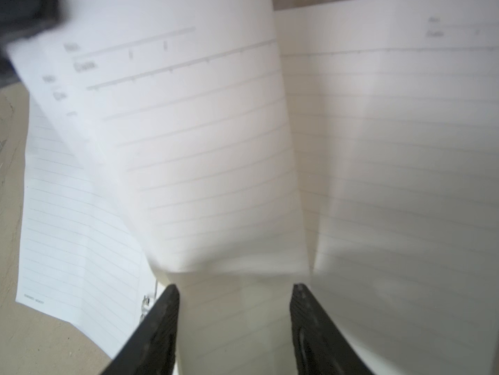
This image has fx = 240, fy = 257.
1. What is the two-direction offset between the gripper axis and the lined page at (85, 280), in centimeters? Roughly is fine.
Go 12 centimeters to the left and 7 centimeters down.
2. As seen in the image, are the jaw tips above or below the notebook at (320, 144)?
The jaw tips appear below the notebook at (320, 144) in the image.
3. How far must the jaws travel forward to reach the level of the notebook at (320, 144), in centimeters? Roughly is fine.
4 centimeters from the fingertips.
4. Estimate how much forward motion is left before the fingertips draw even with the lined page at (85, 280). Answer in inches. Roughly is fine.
Looks like 3 inches.
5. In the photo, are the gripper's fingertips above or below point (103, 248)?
The gripper's fingertips appear below point (103, 248) in the photo.
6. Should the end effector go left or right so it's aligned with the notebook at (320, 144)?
My answer: right.
